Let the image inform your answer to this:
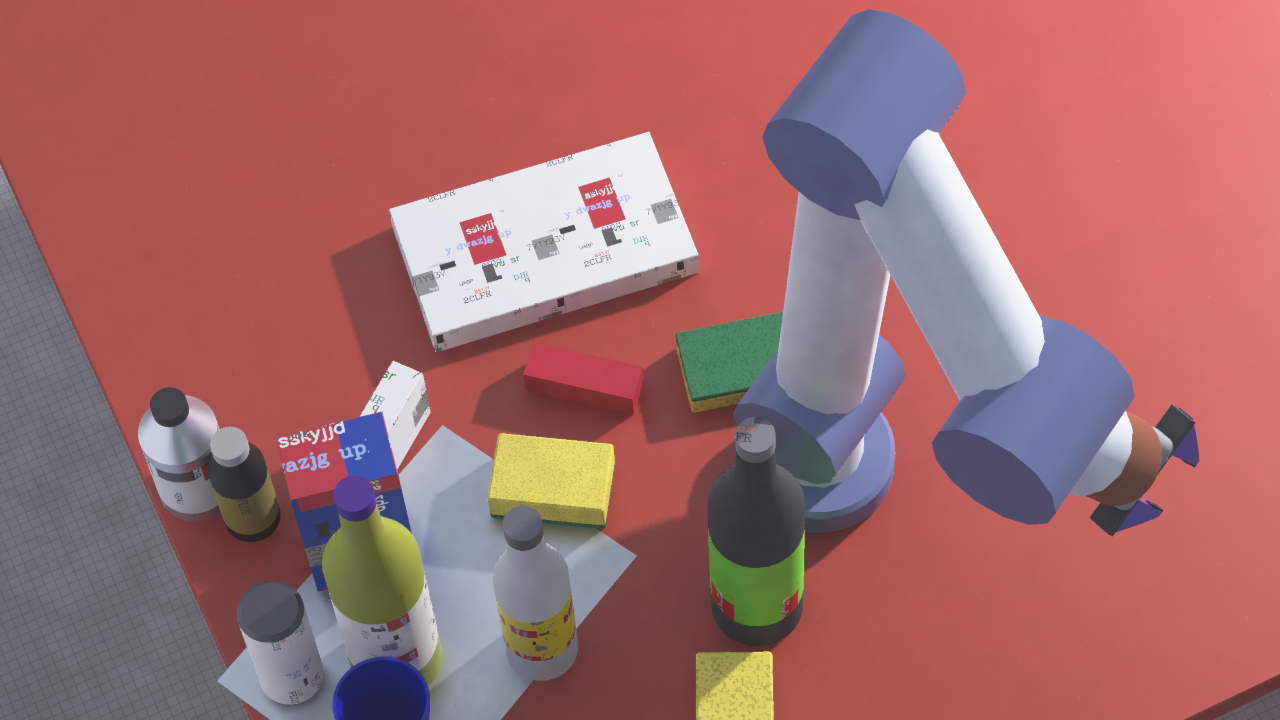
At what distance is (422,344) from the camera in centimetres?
273.4

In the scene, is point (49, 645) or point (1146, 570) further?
point (49, 645)

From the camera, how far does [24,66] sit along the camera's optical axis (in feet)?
9.49

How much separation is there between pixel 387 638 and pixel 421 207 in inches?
18.26

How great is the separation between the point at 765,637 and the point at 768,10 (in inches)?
25.09

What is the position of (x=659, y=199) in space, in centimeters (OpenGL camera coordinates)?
(1.7, 14.1, -276.1)

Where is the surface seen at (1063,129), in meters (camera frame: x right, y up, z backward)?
(0.380, 0.207, -2.818)

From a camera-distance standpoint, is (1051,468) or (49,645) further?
(49,645)

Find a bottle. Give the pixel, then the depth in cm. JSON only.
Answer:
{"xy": [180, 453], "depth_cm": 256.3}

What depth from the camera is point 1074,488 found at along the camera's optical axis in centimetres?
218.9

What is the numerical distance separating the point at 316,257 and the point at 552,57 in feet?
0.96

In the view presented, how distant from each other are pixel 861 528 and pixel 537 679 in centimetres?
30.1

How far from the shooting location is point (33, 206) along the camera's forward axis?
2.82 m

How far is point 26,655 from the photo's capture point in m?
3.52

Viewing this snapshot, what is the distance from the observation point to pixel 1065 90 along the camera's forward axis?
2838 mm

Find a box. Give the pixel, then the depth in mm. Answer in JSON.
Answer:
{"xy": [543, 241], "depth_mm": 2744}

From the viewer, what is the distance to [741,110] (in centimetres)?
284.1

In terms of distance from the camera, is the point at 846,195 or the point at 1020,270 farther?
the point at 1020,270

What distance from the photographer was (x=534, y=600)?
2448mm
